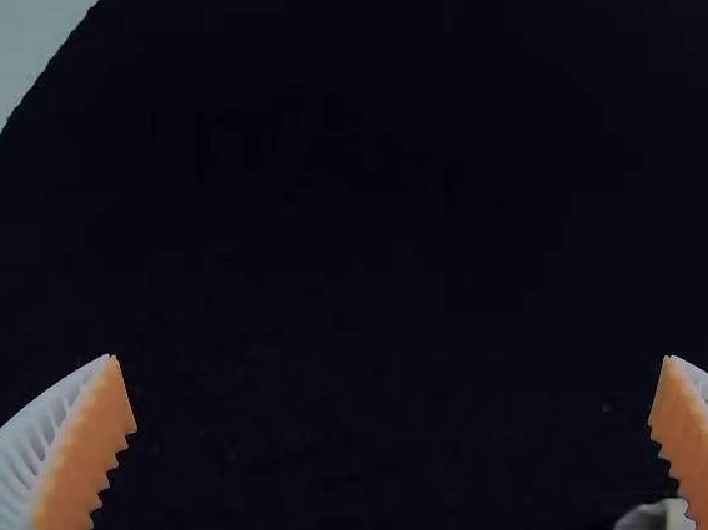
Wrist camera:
* **depth of the surface at 371,196:** 33 cm
* **the surface at 220,203 distance from viewpoint:** 32 cm
* **proximity winner the surface at 458,399 vs the surface at 602,202:** The surface at 458,399
* **the surface at 295,55 z-depth:** 40 cm
* **the surface at 124,226 depth (from camera):** 30 cm
* **the surface at 490,493 z-depth:** 25 cm
* **the surface at 220,203 to the surface at 490,493 dist:** 18 cm
